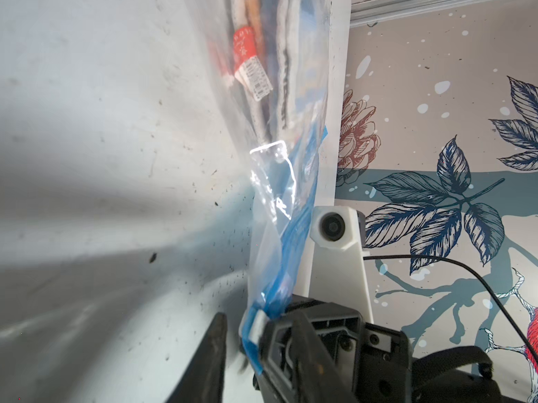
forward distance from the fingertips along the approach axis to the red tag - 8 centimetres
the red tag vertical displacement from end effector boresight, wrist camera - 10 centimetres up
